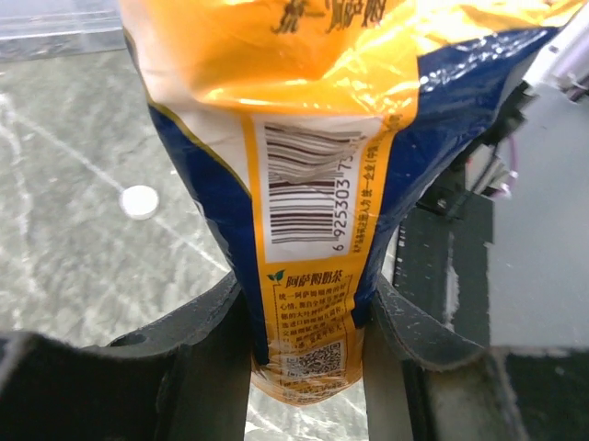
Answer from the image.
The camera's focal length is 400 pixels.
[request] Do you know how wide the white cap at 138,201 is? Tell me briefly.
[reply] About 1.3 inches, judging by the image.
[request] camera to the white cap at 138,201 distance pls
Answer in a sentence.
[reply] The depth is 14.8 inches.
